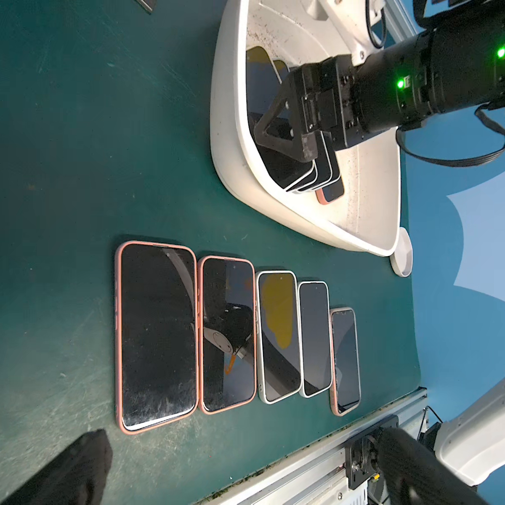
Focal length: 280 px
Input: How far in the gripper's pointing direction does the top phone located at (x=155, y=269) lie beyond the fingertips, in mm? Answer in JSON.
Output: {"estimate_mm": 159}
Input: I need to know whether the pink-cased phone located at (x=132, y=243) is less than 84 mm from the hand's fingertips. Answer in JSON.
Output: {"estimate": false}
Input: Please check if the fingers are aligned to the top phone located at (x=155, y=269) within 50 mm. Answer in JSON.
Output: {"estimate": false}
